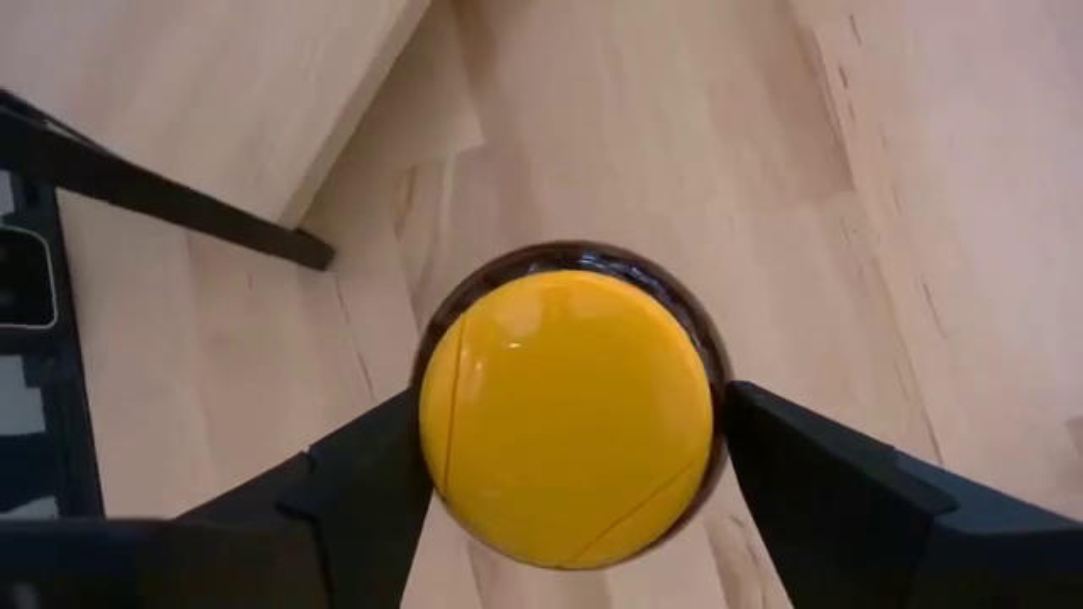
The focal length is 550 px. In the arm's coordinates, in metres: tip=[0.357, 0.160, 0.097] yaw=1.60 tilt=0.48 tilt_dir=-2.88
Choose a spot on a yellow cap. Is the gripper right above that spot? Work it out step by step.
Yellow cap: pixel (566, 389)
Where the gripper would land: (591, 400)
Gap right in the picture ≈ -0.004 m
Gap up in the picture ≈ 0.003 m
Picture right, in the arm's axes = (cos(yaw), sin(yaw)) = (cos(1.60), sin(1.60)) = (-0.029, 1.000)
Picture up, in the arm's axes = (-sin(yaw), cos(yaw)) = (-1.000, -0.029)
Move = gap right · picture right + gap up · picture up = -0.004 · (-0.029, 1.000) + 0.003 · (-1.000, -0.029) = (-0.003, -0.004) m
Target = tip + move = (0.357, 0.160) + (-0.003, -0.004) = (0.354, 0.156) m
Length of the move = √((-0.003)² + (-0.004)²) = 0.005 m
Lined up (within 0.02 m)? 0.005 < 0.02, so yes
